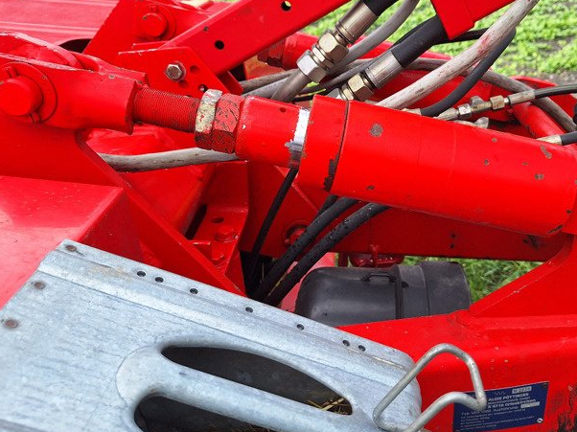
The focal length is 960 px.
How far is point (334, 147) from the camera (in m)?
0.920
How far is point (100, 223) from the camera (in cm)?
94.4
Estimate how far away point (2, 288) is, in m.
0.838
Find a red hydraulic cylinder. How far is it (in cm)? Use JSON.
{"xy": [417, 164], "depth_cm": 92.3}
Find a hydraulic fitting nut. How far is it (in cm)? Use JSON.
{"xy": [218, 121], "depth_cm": 94.5}
